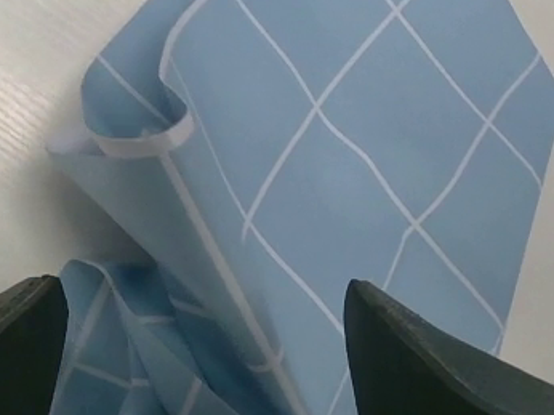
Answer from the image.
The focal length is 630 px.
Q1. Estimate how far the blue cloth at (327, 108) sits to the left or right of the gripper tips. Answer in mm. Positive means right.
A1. 57

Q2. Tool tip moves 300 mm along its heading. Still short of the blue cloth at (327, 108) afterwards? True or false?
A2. False.

